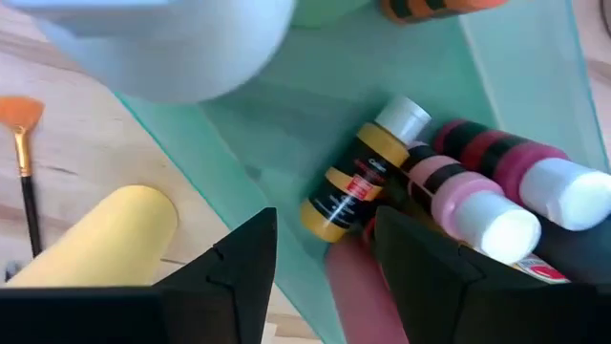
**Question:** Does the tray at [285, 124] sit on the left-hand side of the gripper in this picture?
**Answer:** Yes.

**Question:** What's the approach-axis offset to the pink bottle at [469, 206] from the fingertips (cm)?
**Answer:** 2.7

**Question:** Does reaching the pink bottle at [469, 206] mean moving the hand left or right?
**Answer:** right

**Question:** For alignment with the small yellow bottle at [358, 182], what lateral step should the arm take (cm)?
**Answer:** 2.1 to the right

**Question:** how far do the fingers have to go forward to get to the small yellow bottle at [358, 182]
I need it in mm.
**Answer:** 75

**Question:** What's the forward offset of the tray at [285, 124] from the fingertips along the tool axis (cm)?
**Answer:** 10.6

